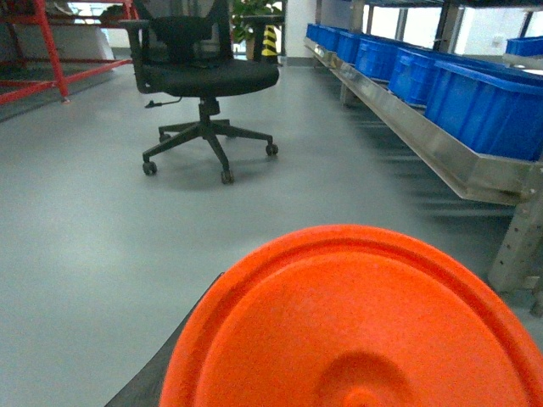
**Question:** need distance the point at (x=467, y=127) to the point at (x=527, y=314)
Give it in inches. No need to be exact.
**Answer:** About 19 in apart.

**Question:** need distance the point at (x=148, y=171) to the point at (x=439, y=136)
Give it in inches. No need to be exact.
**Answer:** About 46 in apart.

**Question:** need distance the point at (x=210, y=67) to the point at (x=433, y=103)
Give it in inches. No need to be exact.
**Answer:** About 36 in apart.

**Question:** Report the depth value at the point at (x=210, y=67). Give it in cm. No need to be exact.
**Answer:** Around 145 cm.

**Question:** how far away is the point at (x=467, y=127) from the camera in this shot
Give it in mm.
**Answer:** 830 mm or so.

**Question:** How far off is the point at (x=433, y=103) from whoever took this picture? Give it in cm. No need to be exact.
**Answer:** 101 cm, roughly.

